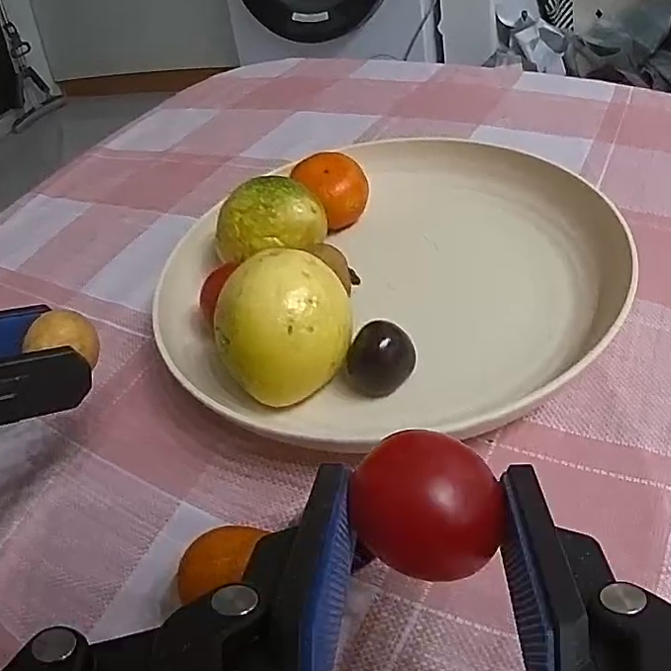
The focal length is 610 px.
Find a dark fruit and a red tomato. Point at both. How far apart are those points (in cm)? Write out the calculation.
Dark fruit: at (382, 357), depth ≈ 21.2 cm
Red tomato: at (429, 506), depth ≈ 11.1 cm
Difference in the image plane ≈ 2.9 cm
Depth difference = 21.2 - 11.1 = 10.1 cm
Total distance = √(difference in the image plane² + depth difference²) = √(2.9² + 10.1²) = 10.5 cm
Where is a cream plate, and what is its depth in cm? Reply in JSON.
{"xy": [496, 268], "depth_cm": 27.1}
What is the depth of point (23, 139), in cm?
214.8
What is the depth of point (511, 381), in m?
0.222
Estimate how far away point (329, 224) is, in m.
0.294
